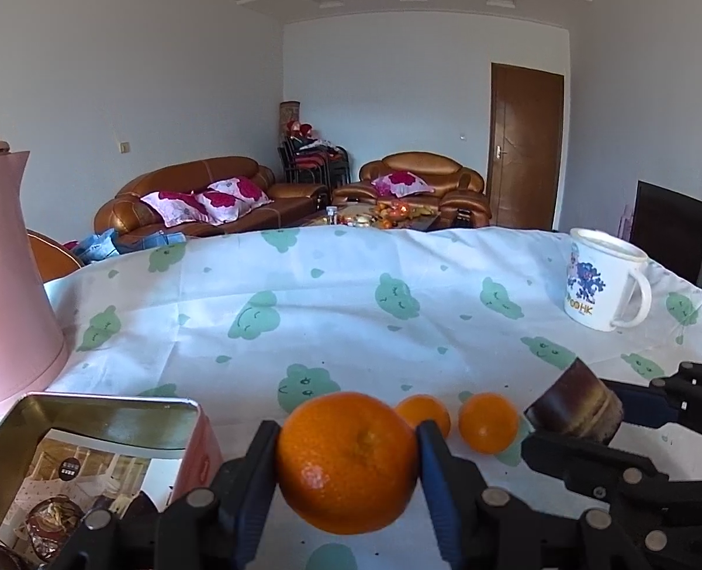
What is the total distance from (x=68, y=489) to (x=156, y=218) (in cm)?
240.0

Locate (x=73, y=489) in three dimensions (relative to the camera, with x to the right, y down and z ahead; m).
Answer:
(-0.169, 0.114, 0.140)

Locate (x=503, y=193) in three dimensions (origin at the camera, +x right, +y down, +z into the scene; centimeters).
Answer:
(181.7, -115.1, 394.9)

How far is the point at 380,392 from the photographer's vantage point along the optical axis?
240mm

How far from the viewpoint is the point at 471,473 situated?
80 millimetres

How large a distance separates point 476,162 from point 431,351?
4.163 meters

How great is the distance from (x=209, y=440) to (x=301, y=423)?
8.8cm

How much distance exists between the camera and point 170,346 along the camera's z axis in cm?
29.2

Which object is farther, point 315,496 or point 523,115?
point 523,115

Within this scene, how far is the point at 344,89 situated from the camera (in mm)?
4000

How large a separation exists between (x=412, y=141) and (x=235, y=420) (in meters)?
4.298

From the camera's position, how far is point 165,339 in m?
0.303

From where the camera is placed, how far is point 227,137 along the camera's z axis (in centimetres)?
339.3

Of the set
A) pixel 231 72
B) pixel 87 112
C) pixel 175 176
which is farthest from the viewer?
pixel 231 72

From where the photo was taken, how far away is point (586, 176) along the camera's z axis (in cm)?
299.0

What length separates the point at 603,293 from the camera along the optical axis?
311 mm

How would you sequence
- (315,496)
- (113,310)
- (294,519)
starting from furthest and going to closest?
(113,310)
(294,519)
(315,496)

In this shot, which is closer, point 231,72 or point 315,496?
point 315,496

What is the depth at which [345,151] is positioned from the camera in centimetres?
418.1

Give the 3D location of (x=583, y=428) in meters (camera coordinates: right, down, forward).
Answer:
(0.086, 0.049, 0.103)

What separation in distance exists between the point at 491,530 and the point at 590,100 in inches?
160.97

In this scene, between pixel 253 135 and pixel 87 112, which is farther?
pixel 253 135

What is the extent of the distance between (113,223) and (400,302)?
2383 mm
